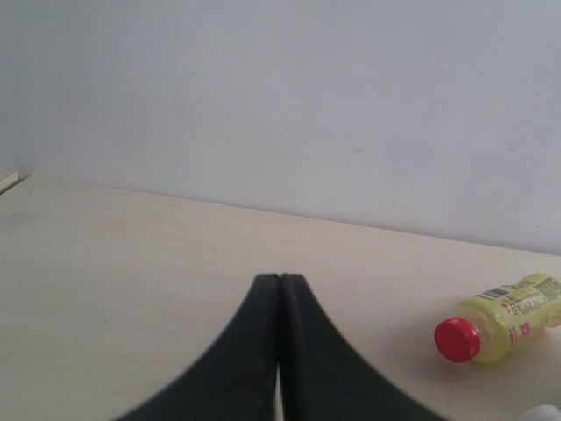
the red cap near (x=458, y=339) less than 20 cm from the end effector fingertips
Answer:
no
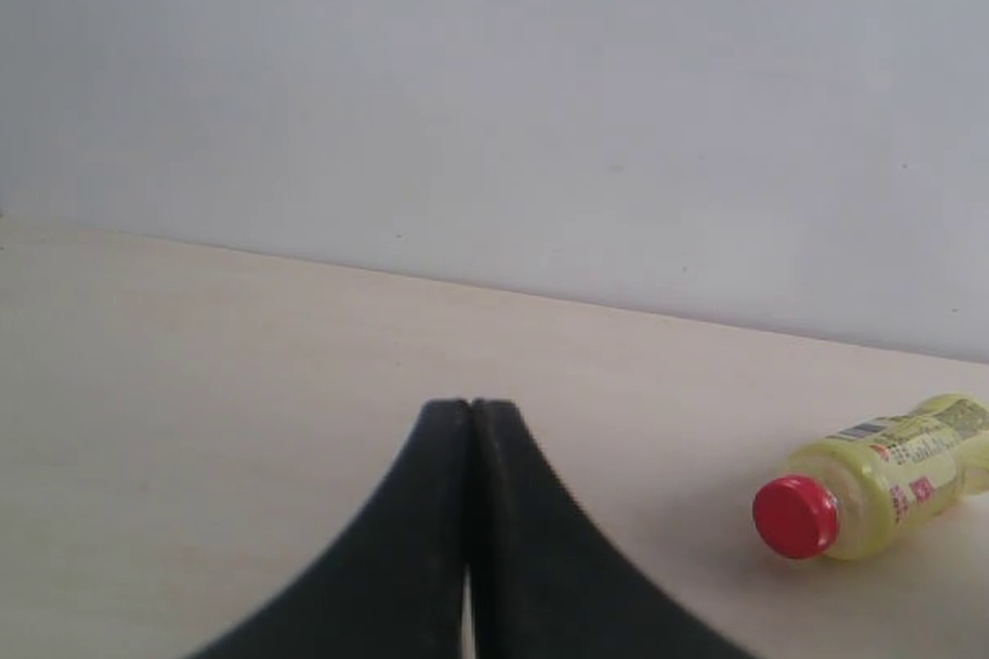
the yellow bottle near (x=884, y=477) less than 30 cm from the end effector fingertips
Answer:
no
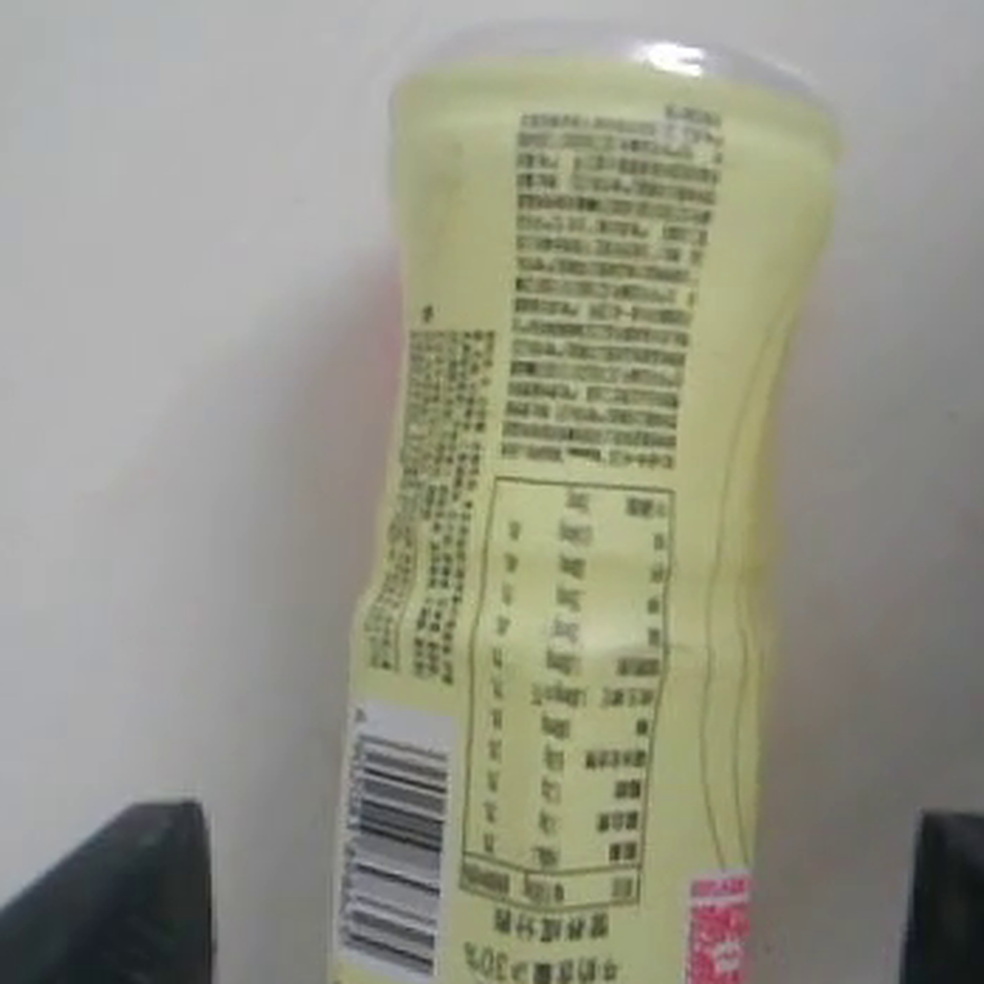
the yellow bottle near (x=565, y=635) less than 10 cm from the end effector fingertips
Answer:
yes
